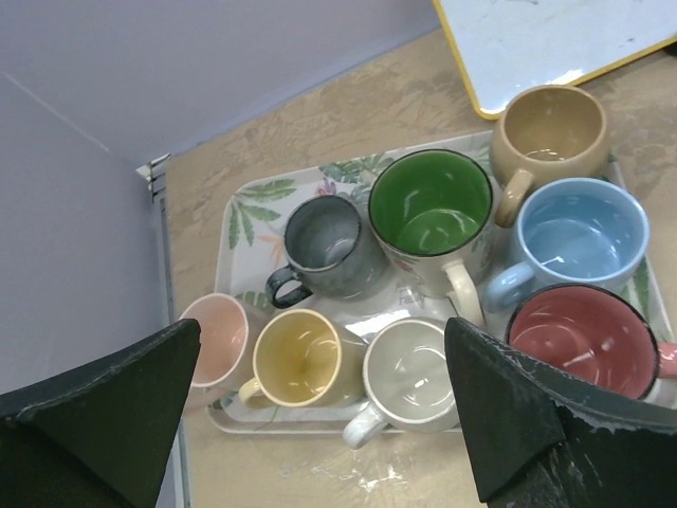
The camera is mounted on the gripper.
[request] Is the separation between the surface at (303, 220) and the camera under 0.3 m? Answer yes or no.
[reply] no
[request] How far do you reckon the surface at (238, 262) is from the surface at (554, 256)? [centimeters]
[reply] ~35.9 cm
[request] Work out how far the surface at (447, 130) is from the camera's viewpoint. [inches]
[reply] ~19.5 in
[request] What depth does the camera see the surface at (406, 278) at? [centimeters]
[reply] ~40.1 cm
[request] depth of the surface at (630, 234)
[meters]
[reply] ~0.326 m
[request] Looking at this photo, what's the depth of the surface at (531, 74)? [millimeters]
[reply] ~439 mm
